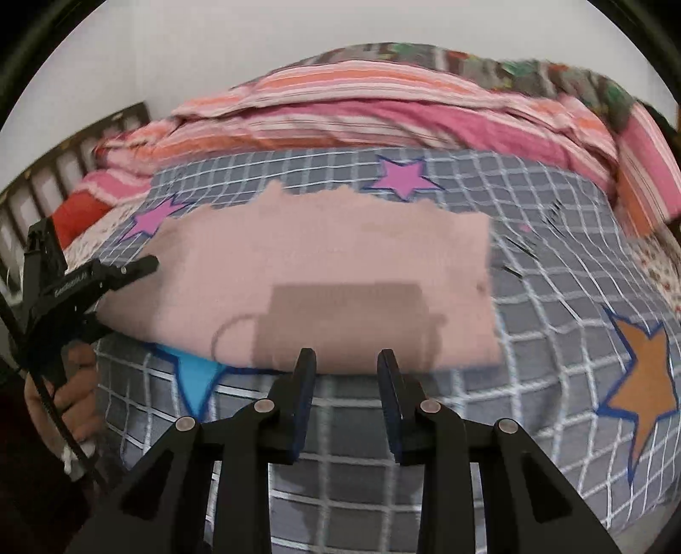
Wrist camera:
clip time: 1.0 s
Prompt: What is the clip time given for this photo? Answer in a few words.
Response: 1.0 s

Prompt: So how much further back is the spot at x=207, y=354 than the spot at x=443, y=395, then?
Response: ~2.4 centimeters

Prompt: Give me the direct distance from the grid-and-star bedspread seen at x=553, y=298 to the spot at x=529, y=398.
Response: ~10.5 centimeters

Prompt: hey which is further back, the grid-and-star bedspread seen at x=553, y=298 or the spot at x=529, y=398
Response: the grid-and-star bedspread seen at x=553, y=298

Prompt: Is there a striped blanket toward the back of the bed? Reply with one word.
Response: Yes

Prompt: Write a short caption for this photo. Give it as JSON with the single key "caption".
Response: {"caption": "A robot gripper reaches toward a pale pink cloth spread out on a bed"}

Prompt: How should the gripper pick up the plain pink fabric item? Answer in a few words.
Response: Pinch an edge and lift gently

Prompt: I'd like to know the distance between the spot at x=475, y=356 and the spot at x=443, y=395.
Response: ~3.3 centimeters

